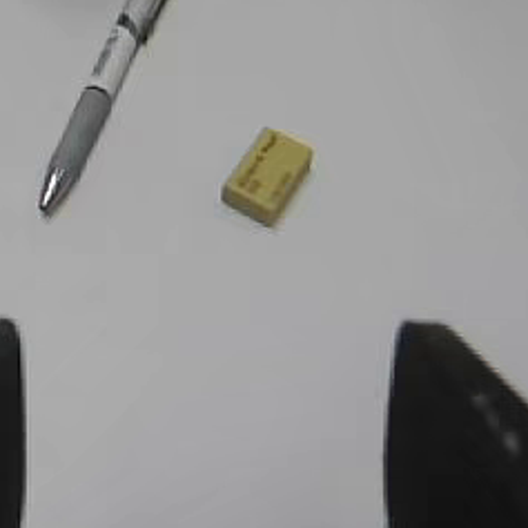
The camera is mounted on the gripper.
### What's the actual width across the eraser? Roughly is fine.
approx. 24 mm

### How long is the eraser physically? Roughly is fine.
approx. 35 mm

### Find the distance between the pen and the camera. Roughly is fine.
approx. 429 mm

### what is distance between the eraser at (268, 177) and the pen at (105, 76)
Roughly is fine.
approx. 78 mm

